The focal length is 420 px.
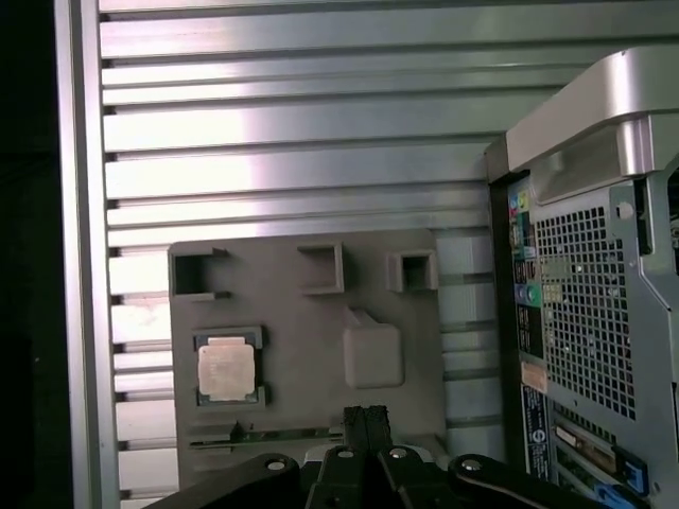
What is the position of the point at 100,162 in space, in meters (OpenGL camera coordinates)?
(-0.199, 0.081, -0.348)

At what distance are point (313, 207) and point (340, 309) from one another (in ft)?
0.286

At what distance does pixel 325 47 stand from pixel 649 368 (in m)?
0.323

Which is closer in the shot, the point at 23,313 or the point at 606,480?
the point at 606,480

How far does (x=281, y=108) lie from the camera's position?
0.353 meters

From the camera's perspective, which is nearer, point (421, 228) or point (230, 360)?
point (230, 360)

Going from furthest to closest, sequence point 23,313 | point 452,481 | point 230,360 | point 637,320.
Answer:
point 23,313, point 230,360, point 637,320, point 452,481

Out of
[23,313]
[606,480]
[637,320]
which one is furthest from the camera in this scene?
[23,313]

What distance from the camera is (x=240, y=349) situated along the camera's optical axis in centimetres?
32.5

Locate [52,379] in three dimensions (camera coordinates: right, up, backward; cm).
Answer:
(-79.6, -33.2, -115.8)

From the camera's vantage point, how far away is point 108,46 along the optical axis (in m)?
0.352

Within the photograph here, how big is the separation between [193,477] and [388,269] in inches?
8.98

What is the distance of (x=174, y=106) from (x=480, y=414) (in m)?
0.363

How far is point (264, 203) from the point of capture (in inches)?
13.82

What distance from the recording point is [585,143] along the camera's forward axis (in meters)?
0.243

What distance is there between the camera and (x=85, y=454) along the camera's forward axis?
1.116ft

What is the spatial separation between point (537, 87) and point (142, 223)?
354 mm

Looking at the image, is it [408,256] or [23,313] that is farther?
[23,313]

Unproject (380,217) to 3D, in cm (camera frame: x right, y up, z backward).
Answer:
(3.5, 3.5, -35.2)

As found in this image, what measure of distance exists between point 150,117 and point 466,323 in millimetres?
317

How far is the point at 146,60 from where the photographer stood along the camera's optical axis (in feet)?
1.157

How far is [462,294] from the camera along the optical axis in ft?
1.154

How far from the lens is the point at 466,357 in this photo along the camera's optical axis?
35.0 cm
